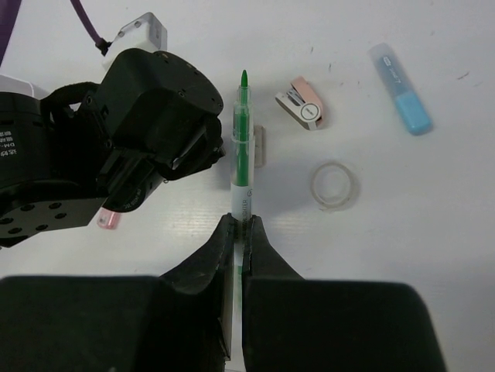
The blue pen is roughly 2.4 centimeters across.
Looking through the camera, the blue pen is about 32.9 centimeters away.
